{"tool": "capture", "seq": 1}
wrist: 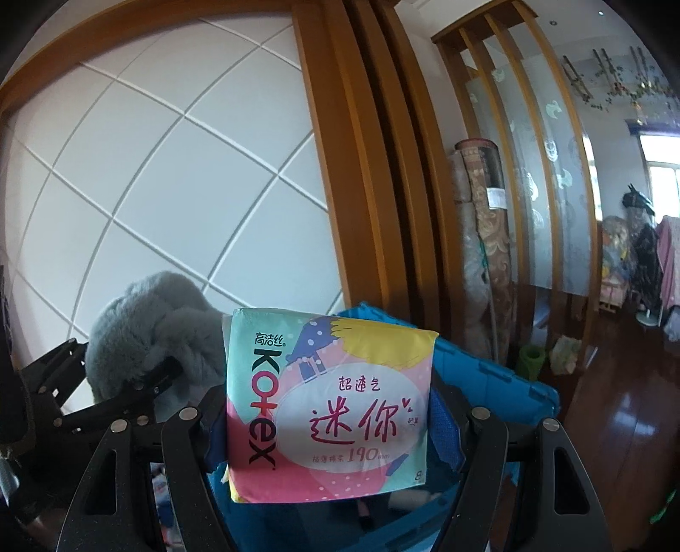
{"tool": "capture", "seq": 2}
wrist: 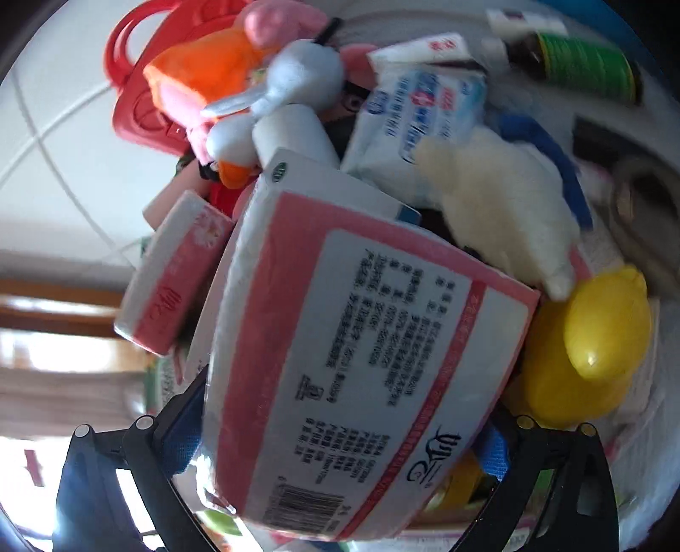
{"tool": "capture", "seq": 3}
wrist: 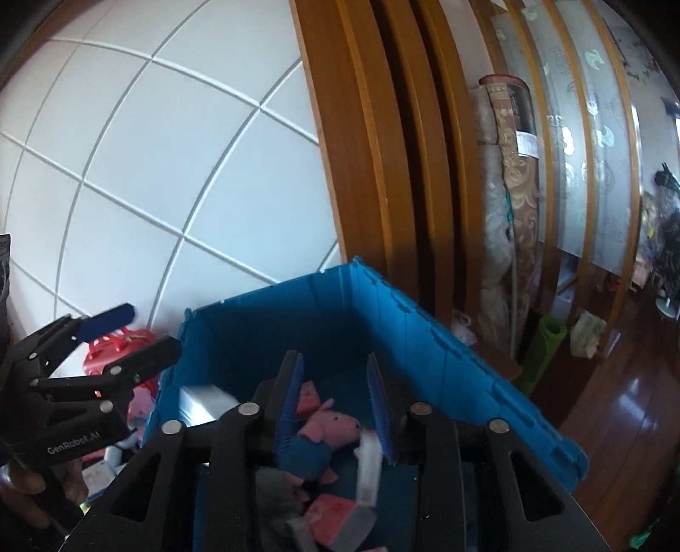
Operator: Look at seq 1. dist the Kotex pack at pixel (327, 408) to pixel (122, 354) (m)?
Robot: 0.128
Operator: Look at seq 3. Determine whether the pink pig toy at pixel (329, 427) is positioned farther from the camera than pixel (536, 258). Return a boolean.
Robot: false
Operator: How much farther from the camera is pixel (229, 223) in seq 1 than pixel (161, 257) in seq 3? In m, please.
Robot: 0.125
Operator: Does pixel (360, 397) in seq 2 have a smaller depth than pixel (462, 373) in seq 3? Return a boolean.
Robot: true
